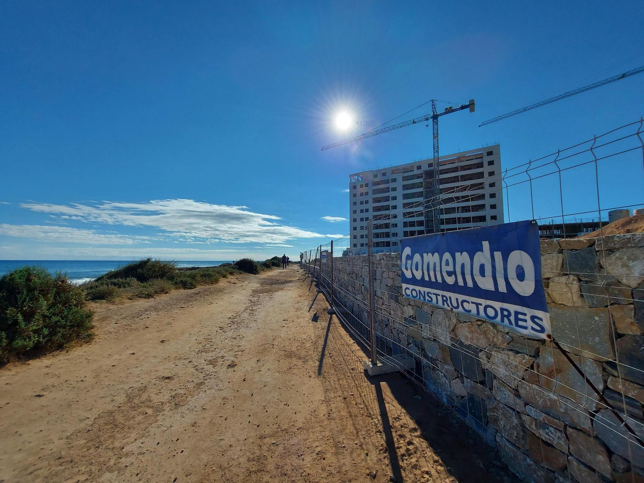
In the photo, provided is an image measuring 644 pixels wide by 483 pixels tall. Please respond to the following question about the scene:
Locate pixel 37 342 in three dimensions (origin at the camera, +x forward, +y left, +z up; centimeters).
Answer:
(484, 568, -202)

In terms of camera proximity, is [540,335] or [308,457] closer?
[540,335]

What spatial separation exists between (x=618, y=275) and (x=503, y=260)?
0.71m

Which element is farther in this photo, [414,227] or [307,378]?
[414,227]

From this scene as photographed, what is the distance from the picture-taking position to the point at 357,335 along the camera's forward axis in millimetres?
6359

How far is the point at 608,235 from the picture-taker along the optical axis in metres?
1.60

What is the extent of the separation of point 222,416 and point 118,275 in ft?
52.1

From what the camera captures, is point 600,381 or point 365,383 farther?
point 365,383

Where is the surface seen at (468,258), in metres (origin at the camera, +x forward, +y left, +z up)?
(2.60, -1.57, -0.18)

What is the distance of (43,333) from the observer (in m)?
4.92

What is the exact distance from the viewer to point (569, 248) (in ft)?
6.02

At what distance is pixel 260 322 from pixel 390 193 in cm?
5855

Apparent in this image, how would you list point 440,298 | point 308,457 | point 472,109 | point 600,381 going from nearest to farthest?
1. point 600,381
2. point 308,457
3. point 440,298
4. point 472,109

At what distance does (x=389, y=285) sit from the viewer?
497 centimetres

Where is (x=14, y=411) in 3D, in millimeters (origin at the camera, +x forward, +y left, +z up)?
(3275, 4153, -2299)

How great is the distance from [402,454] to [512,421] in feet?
3.67

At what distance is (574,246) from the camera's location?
1.81m

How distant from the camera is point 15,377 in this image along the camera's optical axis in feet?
13.3

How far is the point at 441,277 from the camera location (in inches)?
119

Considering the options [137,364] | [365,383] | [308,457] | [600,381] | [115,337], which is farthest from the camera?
[115,337]

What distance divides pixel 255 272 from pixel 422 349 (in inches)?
993

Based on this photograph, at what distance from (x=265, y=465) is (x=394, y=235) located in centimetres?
6123

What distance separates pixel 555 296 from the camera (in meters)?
1.89
